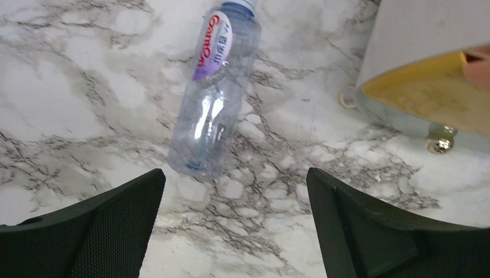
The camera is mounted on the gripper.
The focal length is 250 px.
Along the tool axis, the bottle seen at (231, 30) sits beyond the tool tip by 13 cm.
